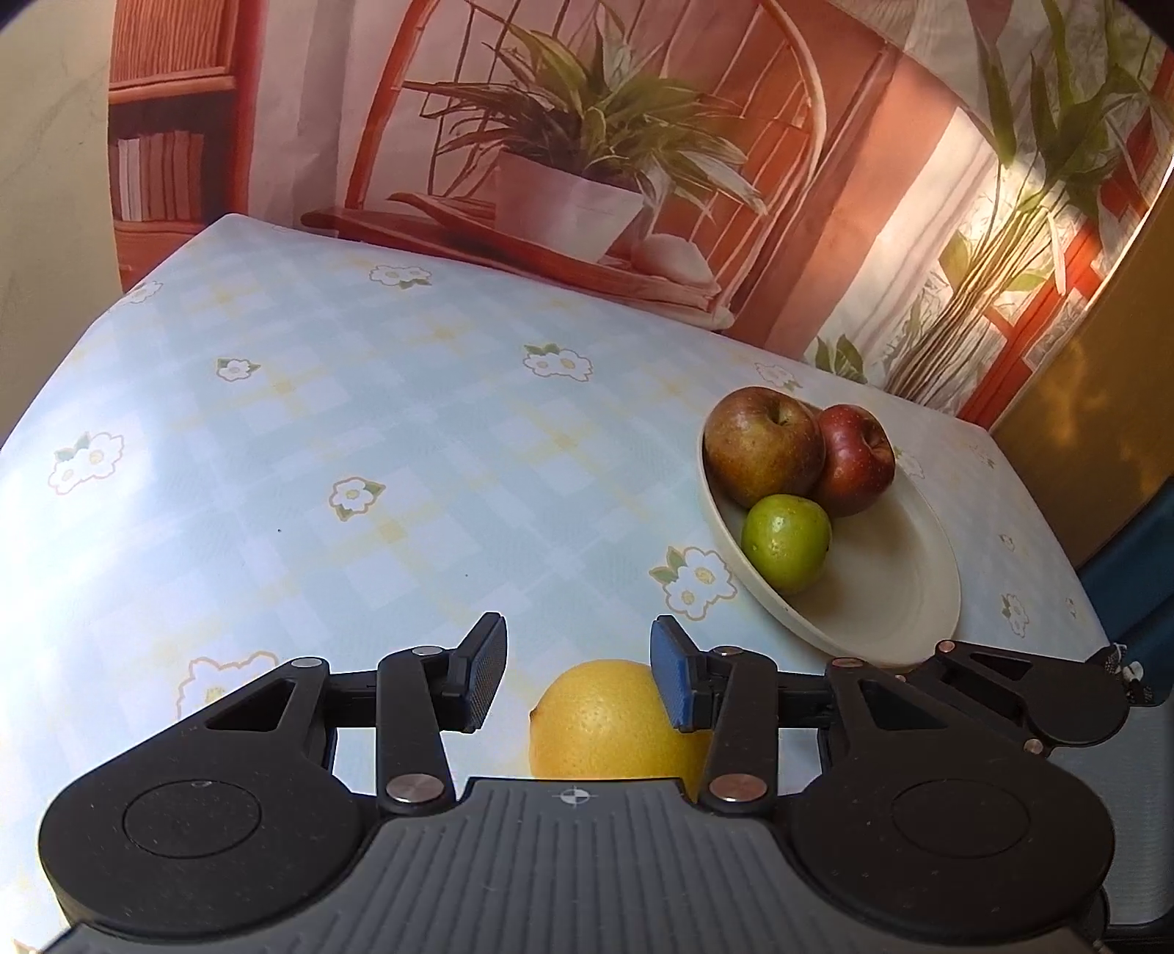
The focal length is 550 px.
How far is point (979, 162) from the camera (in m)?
0.386
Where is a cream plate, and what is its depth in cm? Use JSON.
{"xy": [886, 597], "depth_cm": 28.6}
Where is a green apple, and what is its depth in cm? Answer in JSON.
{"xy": [789, 531], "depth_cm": 23.8}
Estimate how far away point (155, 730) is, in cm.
13.7
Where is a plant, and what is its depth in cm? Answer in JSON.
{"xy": [596, 117], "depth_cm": 39.7}
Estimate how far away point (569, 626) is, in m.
0.222
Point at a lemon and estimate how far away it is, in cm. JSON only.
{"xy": [601, 723], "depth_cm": 14.1}
